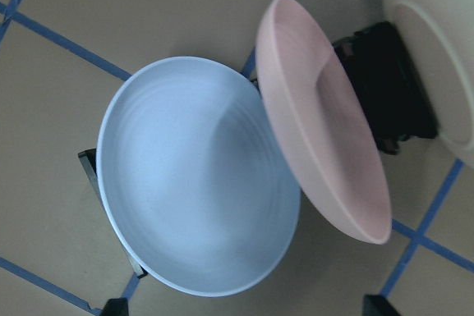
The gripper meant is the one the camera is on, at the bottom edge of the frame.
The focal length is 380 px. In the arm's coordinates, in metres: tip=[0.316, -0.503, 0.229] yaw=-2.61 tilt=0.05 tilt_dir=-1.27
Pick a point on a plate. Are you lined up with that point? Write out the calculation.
Plate: pixel (195, 183)
Going straight down, the gripper lands at: (226, 216)
Gap right in the picture ≈ -0.029 m
Gap up in the picture ≈ 0.031 m
Picture right, in the arm's axes = (cos(yaw), sin(yaw)) = (cos(-2.61), sin(-2.61)) = (-0.862, -0.507)
Picture up, in the arm's axes = (-sin(yaw), cos(yaw)) = (0.507, -0.862)
Move = gap right × picture right + gap up × picture up = -0.029 × (-0.862, -0.507) + 0.031 × (0.507, -0.862) = (0.041, -0.012) m
Goal = tip + move = (0.316, -0.503) + (0.041, -0.012) = (0.357, -0.515) m
Distance to move = √(0.041² + (-0.012)²) = 0.043 m
Lined up (within 0.02 m)? 0.043 ≥ 0.02, so no
